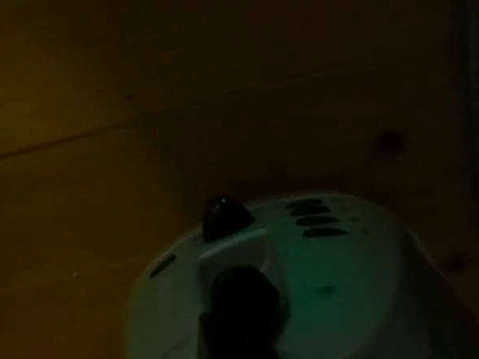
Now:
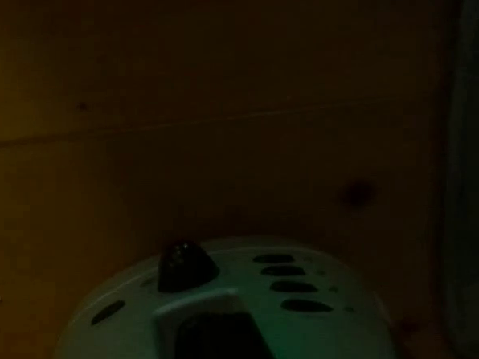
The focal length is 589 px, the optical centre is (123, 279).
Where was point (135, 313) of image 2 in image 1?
[184, 262]
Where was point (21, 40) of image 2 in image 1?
[72, 50]
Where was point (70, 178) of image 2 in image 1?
[125, 162]
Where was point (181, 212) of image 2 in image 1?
[226, 180]
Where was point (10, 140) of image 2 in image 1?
[71, 136]
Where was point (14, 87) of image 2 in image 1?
[71, 90]
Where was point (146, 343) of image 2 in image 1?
[191, 280]
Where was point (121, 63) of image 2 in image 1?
[158, 56]
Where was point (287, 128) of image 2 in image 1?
[313, 92]
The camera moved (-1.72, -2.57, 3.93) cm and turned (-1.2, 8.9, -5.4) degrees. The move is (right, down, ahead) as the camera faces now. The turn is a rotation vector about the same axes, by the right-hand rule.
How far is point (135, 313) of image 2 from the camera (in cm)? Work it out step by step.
Match in image 1: (184, 262)
Lens distortion: small
With the camera's turn undone = (184, 262) rotated by (1.2, -8.9, 5.4) degrees = (94, 251)
Disparity in y = 251 - 313 = -62 px
Pixels from centre = 251 - 279 = -28 px
Depth = (focal length * move down - pixels from centre * move ahead) / disparity = (589 * (-2.57) - (-28) * 3.93) / (-62) = (-1513.73 - (-110.04)) / (-62) = -1403.69 / (-62) = 22.6 cm
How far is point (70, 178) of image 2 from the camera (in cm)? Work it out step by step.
Match in image 1: (125, 162)
Lens distortion: small
With the camera's turn undone = (125, 162) rotated by (1.2, -8.9, 5.4) degrees = (45, 144)
Disparity in y = 144 - 178 = -34 px
Pixels from centre = 144 - 279 = -135 px
Depth = (focal length * move down - pixels from centre * move ahead) / disparity = (589 * (-2.57) - (-135) * 3.93) / (-34) = (-1513.73 - (-530.55)) / (-34) = -983.18 / (-34) = 28.9 cm
